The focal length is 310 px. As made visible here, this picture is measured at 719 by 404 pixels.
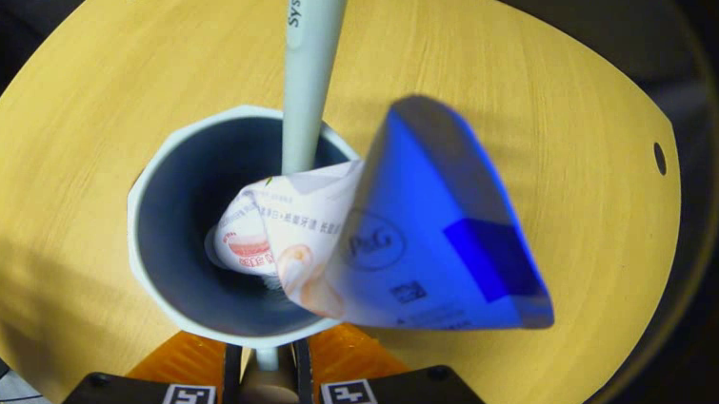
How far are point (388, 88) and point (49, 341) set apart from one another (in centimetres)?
40.2

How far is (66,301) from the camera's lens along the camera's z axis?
0.153 meters

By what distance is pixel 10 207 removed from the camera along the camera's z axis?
15.5cm

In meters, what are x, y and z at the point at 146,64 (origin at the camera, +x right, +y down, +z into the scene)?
(-0.201, -0.156, 0.216)

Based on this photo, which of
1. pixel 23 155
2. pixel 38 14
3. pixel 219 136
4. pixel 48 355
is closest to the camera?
pixel 219 136

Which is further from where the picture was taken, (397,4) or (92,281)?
(397,4)

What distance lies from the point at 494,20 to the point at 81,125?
0.479 metres

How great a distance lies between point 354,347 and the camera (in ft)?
0.322

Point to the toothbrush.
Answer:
[313, 23]

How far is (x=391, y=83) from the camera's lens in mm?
236

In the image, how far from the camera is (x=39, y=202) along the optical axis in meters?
0.166

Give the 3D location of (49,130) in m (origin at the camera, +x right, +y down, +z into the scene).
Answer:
(-0.312, -0.078, 0.182)

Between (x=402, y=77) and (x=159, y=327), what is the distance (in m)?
0.294

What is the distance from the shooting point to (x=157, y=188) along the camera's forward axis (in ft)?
0.263

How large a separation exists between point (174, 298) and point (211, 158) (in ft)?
0.188

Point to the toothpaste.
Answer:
[407, 232]

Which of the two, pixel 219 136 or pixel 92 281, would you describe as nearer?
pixel 219 136

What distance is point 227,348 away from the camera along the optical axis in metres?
0.088

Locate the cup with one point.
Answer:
(187, 223)

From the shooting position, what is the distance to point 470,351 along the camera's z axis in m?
0.193
